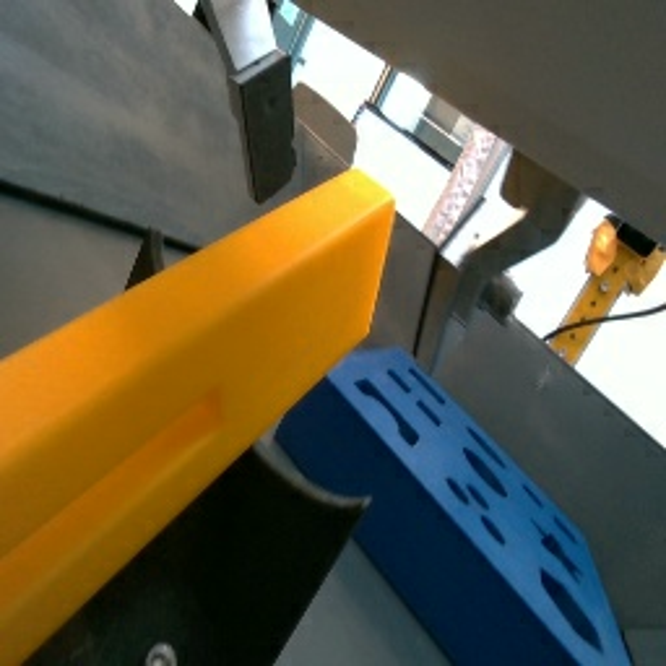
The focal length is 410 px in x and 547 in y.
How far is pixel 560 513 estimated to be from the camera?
0.392 metres

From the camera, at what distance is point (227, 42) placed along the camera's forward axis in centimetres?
13.3

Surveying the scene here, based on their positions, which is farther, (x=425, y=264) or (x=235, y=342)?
(x=425, y=264)

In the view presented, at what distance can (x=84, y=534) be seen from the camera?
0.308 ft

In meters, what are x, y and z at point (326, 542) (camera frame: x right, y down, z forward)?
(0.000, 0.049, 0.125)

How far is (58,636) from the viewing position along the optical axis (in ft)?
0.379

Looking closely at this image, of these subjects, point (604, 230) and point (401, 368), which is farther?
point (604, 230)

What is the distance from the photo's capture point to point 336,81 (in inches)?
148.81

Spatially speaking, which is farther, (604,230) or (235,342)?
(604,230)

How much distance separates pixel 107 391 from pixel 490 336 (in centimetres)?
50.6

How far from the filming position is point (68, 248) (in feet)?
0.904

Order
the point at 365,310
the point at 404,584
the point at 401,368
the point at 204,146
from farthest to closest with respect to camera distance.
the point at 204,146 → the point at 401,368 → the point at 404,584 → the point at 365,310

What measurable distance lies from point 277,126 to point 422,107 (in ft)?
11.321

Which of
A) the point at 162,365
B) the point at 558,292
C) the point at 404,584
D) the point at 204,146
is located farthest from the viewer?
the point at 558,292

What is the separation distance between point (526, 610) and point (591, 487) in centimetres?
31.5

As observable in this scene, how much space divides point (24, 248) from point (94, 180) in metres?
0.092

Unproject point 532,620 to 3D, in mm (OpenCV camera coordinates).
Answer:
(108, 113, 210)

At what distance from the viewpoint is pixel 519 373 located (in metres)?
0.501

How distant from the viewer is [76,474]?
8.4 centimetres

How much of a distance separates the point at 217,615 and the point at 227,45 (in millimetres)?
146

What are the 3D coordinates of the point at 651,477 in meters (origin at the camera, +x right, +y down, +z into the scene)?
(0.356, 0.118, 0.438)

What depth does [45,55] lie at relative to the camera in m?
0.299

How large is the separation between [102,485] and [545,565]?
0.274 m
